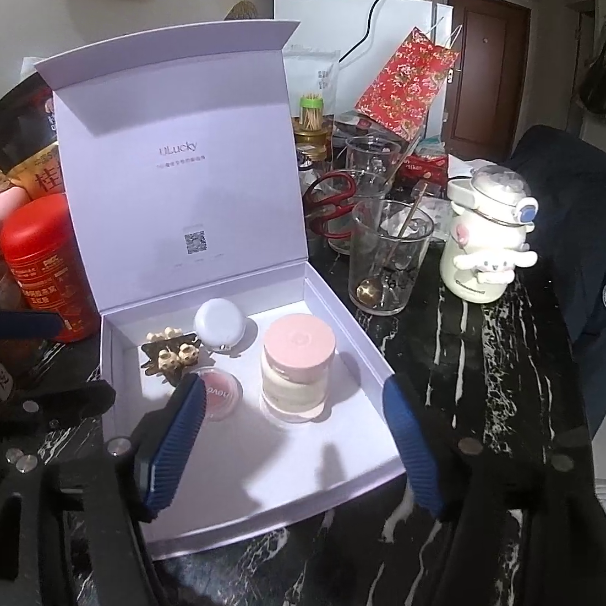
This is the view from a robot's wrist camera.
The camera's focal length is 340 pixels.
Suppose a pointer is wrongly resting on the white character bottle at (484, 244) instead of the pink-lidded jar. To fix it, should it slide right or left in the picture?
A. left B. right
Answer: A
If the robot shifts sideways to the camera's right, does it go toward or away from the white character bottle at (484, 244)?
A. away from B. toward
Answer: B
